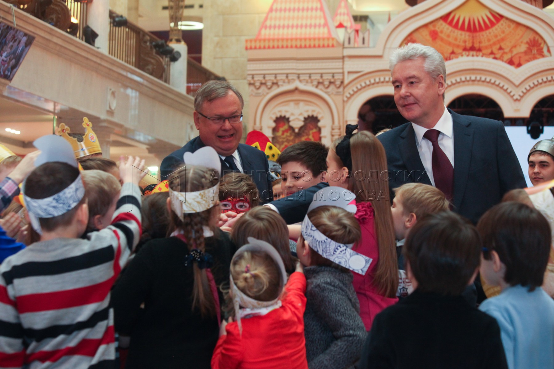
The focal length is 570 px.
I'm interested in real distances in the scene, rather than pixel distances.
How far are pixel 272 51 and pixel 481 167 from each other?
780cm

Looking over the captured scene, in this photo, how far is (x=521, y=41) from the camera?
973 cm

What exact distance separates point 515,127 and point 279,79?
160 inches

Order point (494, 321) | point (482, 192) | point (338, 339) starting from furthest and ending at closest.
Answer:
point (482, 192)
point (338, 339)
point (494, 321)

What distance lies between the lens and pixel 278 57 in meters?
10.1

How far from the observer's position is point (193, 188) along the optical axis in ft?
6.68

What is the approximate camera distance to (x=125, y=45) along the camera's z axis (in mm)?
9742

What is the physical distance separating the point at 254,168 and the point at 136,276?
136 cm

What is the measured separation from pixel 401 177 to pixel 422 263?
114 cm

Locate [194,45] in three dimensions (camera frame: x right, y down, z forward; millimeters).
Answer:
(-2670, -4527, 18578)

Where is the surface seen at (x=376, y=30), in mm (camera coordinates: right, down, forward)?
(2514, -3901, 14508)

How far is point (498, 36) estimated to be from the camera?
983 centimetres

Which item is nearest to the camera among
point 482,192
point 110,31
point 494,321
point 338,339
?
point 494,321

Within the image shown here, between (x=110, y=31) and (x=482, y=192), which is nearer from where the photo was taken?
(x=482, y=192)

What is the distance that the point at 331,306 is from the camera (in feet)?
6.78

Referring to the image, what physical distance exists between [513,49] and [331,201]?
872 centimetres

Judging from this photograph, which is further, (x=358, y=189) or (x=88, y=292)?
(x=358, y=189)

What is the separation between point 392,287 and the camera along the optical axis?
2.25 meters

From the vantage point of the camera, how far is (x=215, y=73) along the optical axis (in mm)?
14352

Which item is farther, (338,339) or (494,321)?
(338,339)

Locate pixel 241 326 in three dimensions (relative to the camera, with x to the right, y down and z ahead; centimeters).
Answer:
(-12, 48, 194)

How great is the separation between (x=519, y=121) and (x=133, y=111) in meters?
6.55

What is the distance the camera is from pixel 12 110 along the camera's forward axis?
26.0 feet
